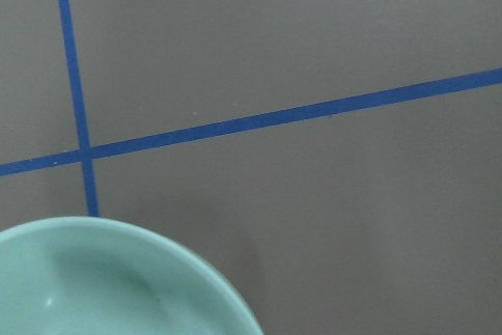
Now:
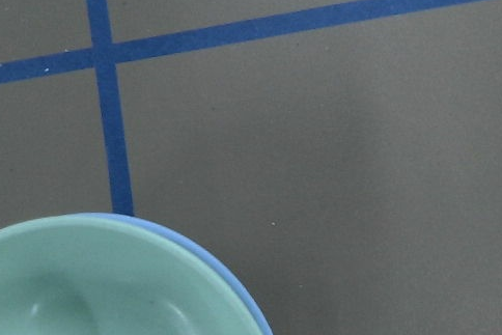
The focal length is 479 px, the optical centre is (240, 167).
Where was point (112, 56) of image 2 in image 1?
[90, 155]
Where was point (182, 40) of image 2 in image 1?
[124, 146]
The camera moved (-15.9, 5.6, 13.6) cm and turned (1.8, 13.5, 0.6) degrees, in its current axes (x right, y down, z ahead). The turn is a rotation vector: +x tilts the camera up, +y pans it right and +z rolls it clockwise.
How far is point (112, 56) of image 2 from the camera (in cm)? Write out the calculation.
Same point in image 1: (90, 155)
Lens distortion: small
With the camera's turn undone = (90, 155) rotated by (-1.8, -13.5, -0.6) degrees = (-47, 172)
Shift in x = -47 − 112 = -159 px
Pixels from centre = -47 − 240 = -287 px
Depth = (focal length × move right − pixels from centre × move ahead) ÷ shift = (479 × (-15.9) − (-287) × 13.6) ÷ (-159) = (-7616.1 − (-3903.2)) ÷ (-159) = -3712.9 ÷ (-159) = 23.4 cm
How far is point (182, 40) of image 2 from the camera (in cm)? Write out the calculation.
Same point in image 1: (124, 146)
Lens distortion: small
With the camera's turn undone = (124, 146) rotated by (-1.8, -13.5, -0.6) degrees = (-5, 162)
Shift in x = -5 − 182 = -187 px
Pixels from centre = -5 − 240 = -245 px
Depth = (focal length × move right − pixels from centre × move ahead) ÷ shift = (479 × (-15.9) − (-245) × 13.6) ÷ (-187) = (-7616.1 − (-3332)) ÷ (-187) = -4284.1 ÷ (-187) = 22.9 cm
